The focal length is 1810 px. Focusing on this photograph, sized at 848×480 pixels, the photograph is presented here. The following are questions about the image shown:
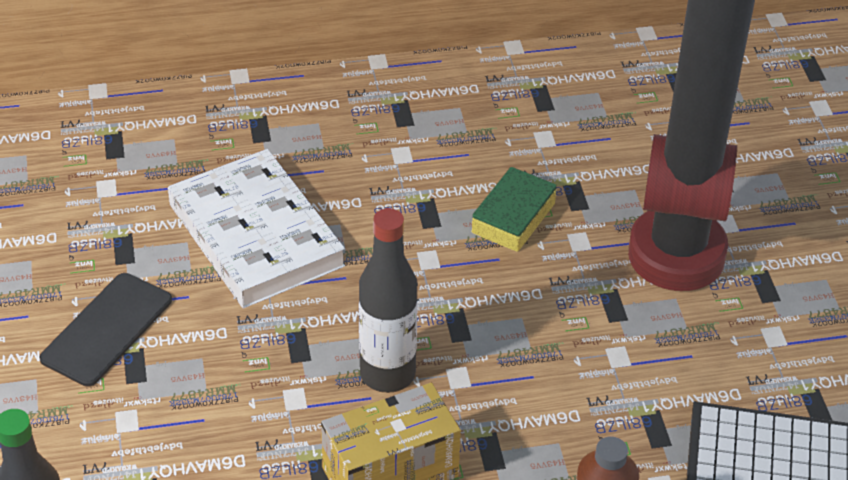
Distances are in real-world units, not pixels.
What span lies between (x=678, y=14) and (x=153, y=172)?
0.713 m

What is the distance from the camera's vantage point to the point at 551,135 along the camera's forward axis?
220.4cm

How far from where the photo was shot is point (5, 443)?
5.215 ft

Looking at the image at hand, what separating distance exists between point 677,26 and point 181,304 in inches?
30.59

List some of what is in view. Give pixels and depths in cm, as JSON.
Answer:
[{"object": "phone", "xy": [105, 329], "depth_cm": 196.2}, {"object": "sponge", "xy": [514, 208], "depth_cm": 207.1}]

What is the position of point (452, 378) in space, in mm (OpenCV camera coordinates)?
(30, 148, 1933)

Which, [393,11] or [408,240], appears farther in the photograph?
[393,11]

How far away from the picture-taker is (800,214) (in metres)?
2.116

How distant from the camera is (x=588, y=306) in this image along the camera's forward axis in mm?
2009

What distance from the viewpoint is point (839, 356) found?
1.964 metres

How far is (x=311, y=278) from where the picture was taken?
2.030 meters

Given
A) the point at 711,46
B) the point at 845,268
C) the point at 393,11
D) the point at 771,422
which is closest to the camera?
the point at 711,46

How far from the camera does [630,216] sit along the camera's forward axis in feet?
6.918

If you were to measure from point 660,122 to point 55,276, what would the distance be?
2.471 ft

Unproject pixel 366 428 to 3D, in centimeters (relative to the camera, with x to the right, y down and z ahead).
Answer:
(-5.7, 18.6, 178.5)

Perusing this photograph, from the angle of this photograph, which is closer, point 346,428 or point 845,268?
point 346,428

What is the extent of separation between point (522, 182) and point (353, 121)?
0.244m

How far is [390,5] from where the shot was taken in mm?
2250
